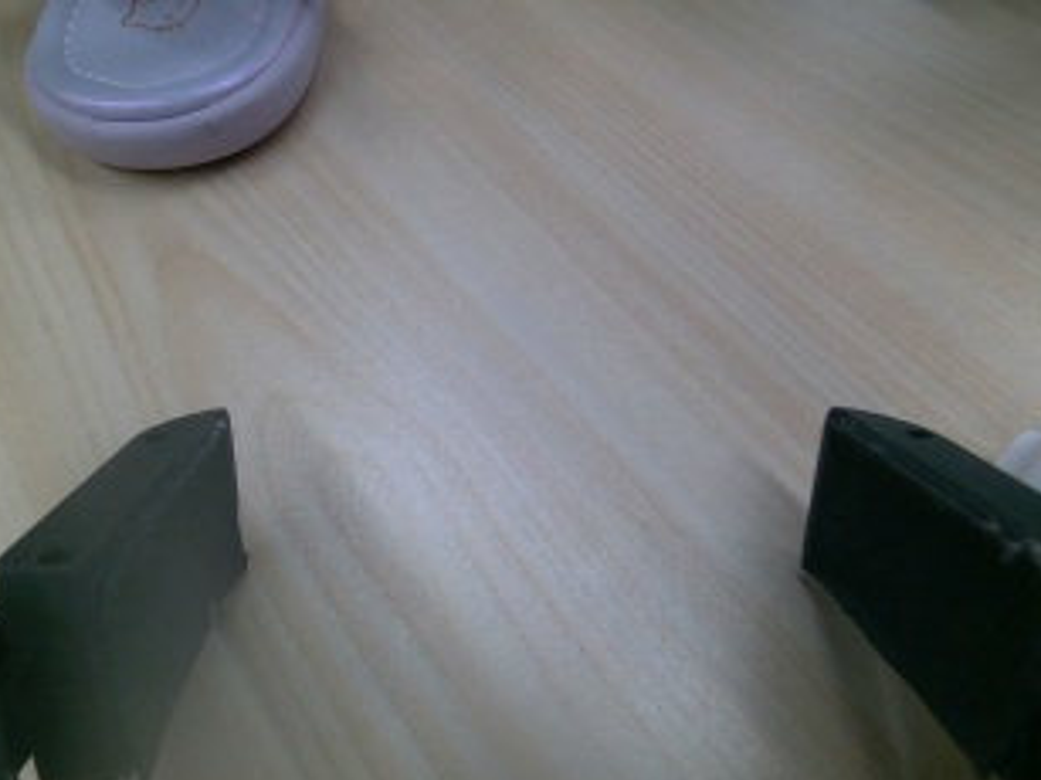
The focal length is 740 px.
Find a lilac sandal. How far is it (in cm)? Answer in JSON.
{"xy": [171, 79], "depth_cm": 13.1}
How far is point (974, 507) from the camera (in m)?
0.065
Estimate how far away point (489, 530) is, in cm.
10.6
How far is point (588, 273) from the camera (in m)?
0.128
